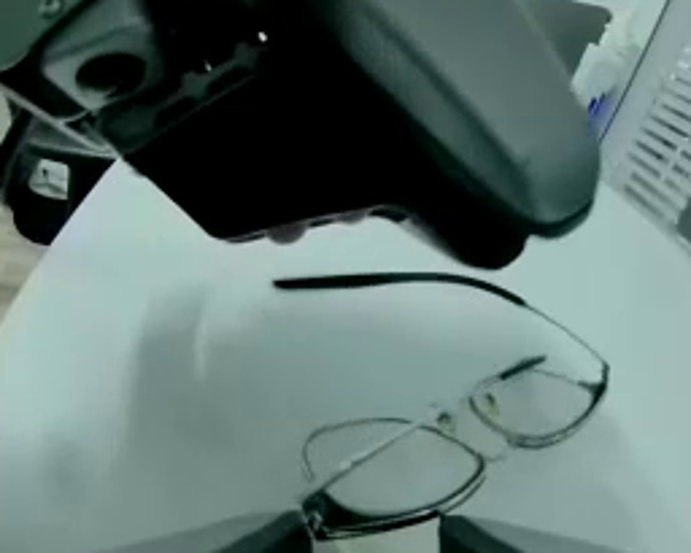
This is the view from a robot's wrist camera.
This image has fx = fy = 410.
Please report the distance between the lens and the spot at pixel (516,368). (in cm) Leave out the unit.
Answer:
18.9
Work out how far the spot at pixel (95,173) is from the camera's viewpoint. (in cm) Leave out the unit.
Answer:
55.6
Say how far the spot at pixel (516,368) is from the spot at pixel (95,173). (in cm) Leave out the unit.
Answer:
61.9
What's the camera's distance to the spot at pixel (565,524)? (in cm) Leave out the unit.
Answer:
12.5
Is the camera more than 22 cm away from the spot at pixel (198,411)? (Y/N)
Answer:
N
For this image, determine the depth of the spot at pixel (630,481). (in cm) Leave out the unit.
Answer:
14.5
